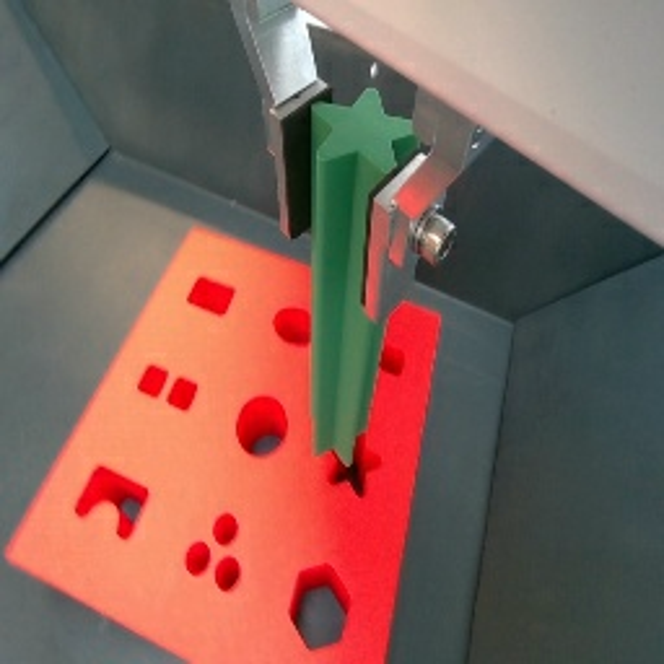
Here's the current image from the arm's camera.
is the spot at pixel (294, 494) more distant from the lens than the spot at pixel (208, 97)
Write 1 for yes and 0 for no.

0

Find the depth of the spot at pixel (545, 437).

30 cm

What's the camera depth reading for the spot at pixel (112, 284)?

40 cm

